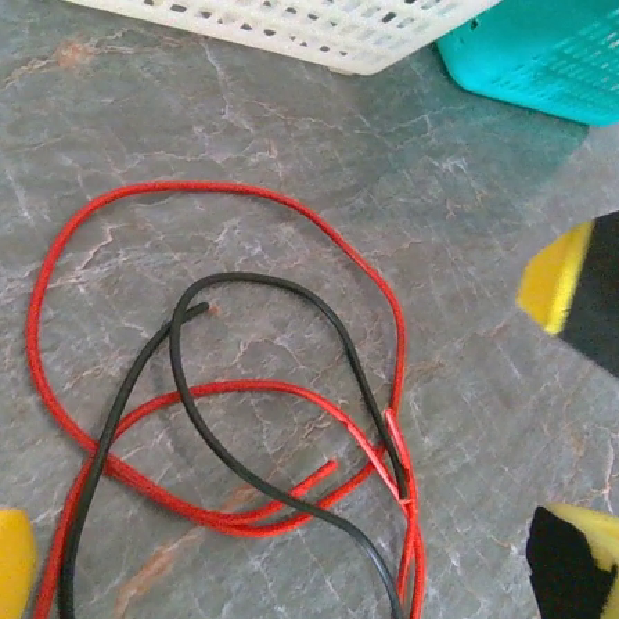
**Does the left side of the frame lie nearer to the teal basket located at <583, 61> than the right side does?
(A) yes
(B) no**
B

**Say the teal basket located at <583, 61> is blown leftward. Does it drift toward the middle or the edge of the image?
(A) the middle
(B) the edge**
A

